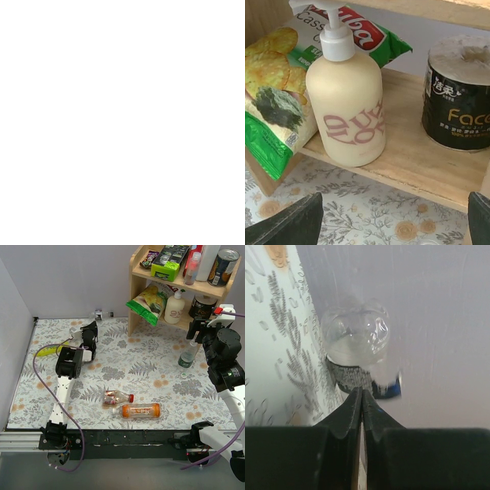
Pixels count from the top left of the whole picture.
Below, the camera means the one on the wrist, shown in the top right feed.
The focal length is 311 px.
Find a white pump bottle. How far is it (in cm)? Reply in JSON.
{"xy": [344, 102], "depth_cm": 29.7}
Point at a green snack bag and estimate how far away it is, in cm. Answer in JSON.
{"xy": [255, 94], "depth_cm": 36.4}
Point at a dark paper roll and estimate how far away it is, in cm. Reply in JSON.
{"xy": [472, 94], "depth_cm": 32.2}
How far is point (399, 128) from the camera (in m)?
0.417
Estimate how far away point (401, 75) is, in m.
0.493
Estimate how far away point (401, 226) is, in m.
0.562
